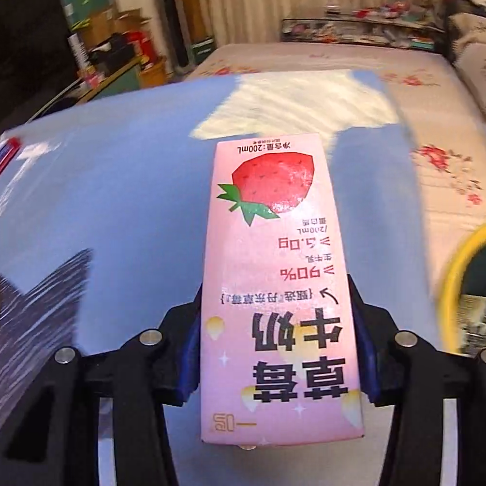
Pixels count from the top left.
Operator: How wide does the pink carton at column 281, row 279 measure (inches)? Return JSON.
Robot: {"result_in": 1.8}
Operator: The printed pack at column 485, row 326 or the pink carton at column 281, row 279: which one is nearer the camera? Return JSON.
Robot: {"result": "pink carton"}
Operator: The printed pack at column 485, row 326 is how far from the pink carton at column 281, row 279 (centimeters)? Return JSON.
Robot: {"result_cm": 31.1}
